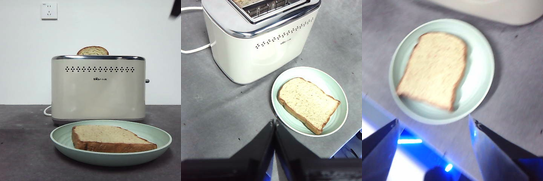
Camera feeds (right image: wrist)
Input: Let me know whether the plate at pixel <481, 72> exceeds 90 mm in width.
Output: Yep.
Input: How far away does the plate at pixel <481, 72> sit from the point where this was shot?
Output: The plate at pixel <481, 72> sits about 302 mm away.
